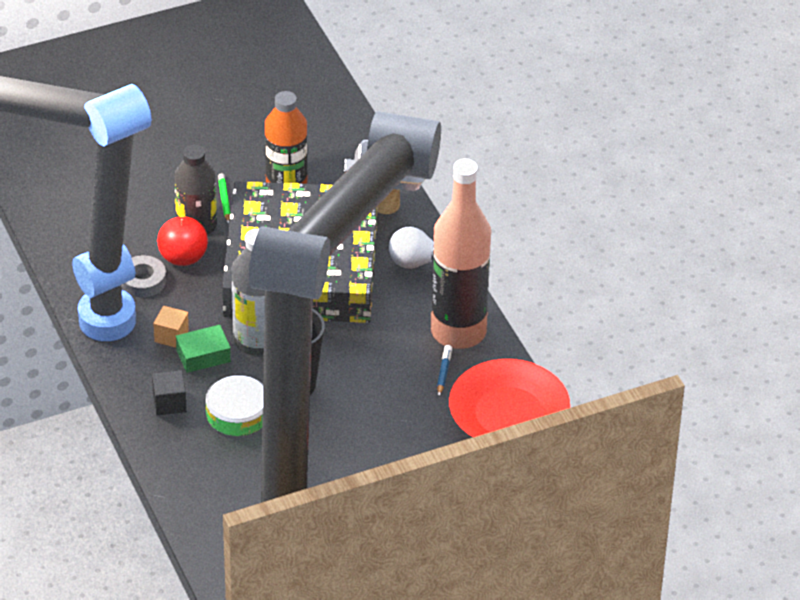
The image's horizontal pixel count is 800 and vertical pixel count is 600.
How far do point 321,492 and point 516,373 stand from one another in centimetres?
62.6

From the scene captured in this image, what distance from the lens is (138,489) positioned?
4.204 m

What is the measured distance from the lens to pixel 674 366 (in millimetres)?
5489

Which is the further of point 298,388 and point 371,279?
point 371,279

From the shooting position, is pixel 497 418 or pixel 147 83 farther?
pixel 147 83

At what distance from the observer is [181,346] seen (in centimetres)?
433.7

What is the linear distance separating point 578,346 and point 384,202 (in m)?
1.046

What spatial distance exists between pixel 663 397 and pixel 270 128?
87.5 centimetres

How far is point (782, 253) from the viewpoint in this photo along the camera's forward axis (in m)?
5.691

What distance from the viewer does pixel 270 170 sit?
15.002 feet

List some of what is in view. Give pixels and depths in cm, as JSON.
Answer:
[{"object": "bottle", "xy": [196, 188], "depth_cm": 446.1}]

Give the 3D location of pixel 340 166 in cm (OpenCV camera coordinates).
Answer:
(-8.6, -19.3, 463.7)

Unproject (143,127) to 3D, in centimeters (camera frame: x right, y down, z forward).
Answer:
(-32.4, -21.8, 406.2)

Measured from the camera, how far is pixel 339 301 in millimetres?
4385

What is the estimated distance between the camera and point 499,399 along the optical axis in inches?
169.63

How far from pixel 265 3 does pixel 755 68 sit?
144.5cm

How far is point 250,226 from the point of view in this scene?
14.638ft

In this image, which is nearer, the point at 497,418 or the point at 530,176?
the point at 497,418
